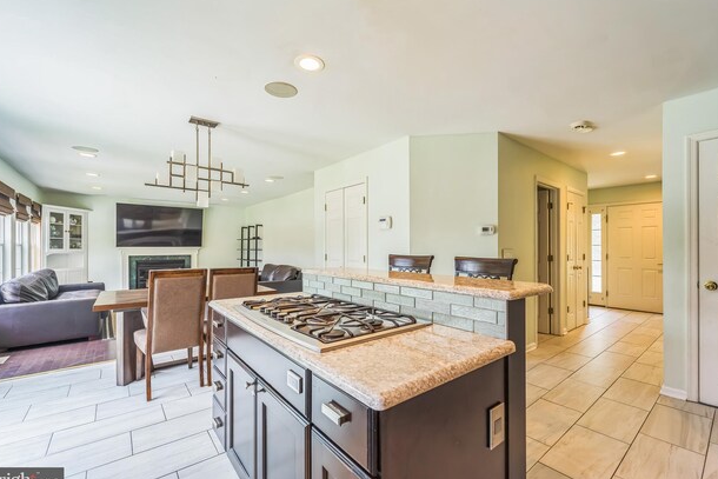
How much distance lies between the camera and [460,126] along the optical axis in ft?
10.6

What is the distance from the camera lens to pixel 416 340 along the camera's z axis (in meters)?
1.18

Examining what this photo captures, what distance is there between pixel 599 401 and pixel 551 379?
0.43 metres

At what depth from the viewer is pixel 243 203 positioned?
8.73 meters

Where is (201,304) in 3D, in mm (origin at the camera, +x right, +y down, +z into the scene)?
(-1370, 566, 2850)

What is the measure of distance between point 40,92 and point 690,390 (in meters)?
5.51

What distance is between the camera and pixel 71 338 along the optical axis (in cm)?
402

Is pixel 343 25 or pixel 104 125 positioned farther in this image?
pixel 104 125

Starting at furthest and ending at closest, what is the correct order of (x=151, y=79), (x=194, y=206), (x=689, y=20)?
(x=194, y=206) > (x=151, y=79) > (x=689, y=20)

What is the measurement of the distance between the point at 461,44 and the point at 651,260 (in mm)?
6240

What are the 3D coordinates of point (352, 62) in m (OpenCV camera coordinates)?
(-0.04, -1.14, 2.12)

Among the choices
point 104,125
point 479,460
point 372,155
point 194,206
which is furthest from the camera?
point 194,206

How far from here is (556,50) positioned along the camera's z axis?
77.7 inches

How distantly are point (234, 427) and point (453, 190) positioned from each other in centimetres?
286

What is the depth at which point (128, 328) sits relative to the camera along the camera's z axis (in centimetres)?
298

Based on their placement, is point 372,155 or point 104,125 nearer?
point 104,125

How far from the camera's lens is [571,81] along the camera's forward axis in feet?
7.71

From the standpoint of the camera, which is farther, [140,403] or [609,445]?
[140,403]

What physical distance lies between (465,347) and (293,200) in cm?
662

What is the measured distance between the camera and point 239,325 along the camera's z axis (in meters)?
1.57

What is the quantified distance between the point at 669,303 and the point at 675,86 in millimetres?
1697

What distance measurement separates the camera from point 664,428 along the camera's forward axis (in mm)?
2196

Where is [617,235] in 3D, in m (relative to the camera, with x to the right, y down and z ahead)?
(4.93, -0.06, 6.25)
